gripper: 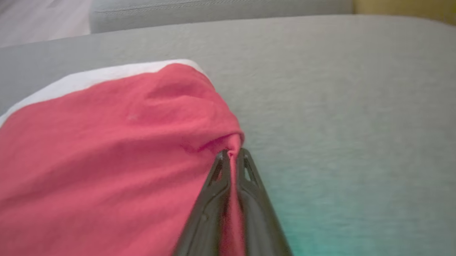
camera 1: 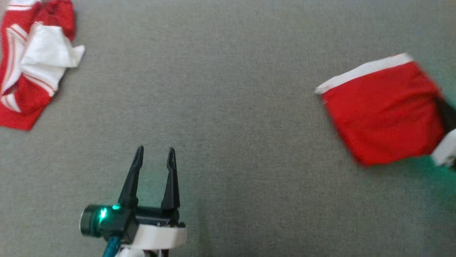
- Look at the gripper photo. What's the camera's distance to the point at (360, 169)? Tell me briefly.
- It's 5.2 inches away.
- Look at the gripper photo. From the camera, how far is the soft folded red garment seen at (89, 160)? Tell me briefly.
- Its depth is about 5.2 inches.
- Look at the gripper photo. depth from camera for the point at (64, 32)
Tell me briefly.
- Looks like 45.7 inches.
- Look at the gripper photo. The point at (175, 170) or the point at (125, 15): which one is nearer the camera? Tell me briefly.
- Looks like the point at (175, 170).
